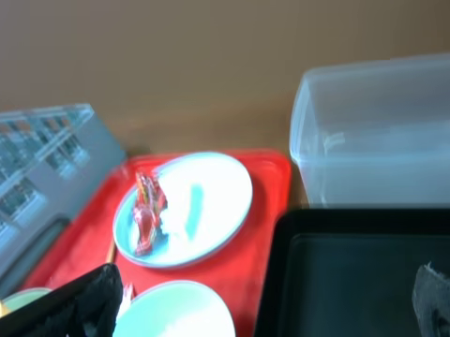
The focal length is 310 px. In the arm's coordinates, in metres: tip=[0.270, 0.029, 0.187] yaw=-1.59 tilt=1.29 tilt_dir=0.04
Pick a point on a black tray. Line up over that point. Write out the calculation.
Black tray: at (392, 253)
Spot straight below the gripper: below the image
Offset right in the image ≈ 0.088 m
Offset up in the image ≈ 0.124 m
Image right, in the arm's axes = (cos(yaw), sin(yaw)) = (cos(-1.59), sin(-1.59)) = (-0.019, -1.000)
Image up, in the arm's axes = (-sin(yaw), cos(yaw)) = (1.000, -0.019)
Move = offset right · image right + offset up · image up = 0.088 · (-0.019, -1.000) + 0.124 · (1.000, -0.019) = (0.122, -0.090) m
Goal = tip + move = (0.270, 0.029) + (0.122, -0.090) = (0.392, -0.061) m
Distance to move = √(0.122² + (-0.090)²) = 0.152 m
Lined up to begin with (within 0.02 m)? 0.152 ≥ 0.02, so no
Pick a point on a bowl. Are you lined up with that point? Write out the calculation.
Bowl: at (172, 314)
Spot straight below the gripper: below the image
Offset right in the image ≈ -0.118 m
Offset up in the image ≈ 0.068 m
Image right, in the arm's axes = (cos(yaw), sin(yaw)) = (cos(-1.59), sin(-1.59)) = (-0.019, -1.000)
Image up, in the arm's axes = (-sin(yaw), cos(yaw)) = (1.000, -0.019)
Move = offset right · image right + offset up · image up = -0.118 · (-0.019, -1.000) + 0.068 · (1.000, -0.019) = (0.070, 0.117) m
Goal = tip + move = (0.270, 0.029) + (0.070, 0.117) = (0.340, 0.146) m
Distance to move = √(0.070² + 0.117²) = 0.136 m
Lined up (within 0.02 m)? 0.136 ≥ 0.02, so no
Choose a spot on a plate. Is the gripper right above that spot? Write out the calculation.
Plate: at (218, 188)
Spot straight below the gripper: below the image
Offset right in the image ≈ -0.108 m
Offset up in the image ≈ 0.248 m
Image right, in the arm's axes = (cos(yaw), sin(yaw)) = (cos(-1.59), sin(-1.59)) = (-0.019, -1.000)
Image up, in the arm's axes = (-sin(yaw), cos(yaw)) = (1.000, -0.019)
Move = offset right · image right + offset up · image up = -0.108 · (-0.019, -1.000) + 0.248 · (1.000, -0.019) = (0.250, 0.103) m
Goal = tip + move = (0.270, 0.029) + (0.250, 0.103) = (0.520, 0.132) m
Distance to move = √(0.250² + 0.103²) = 0.270 m
Lined up (within 0.02 m)? 0.270 ≥ 0.02, so no
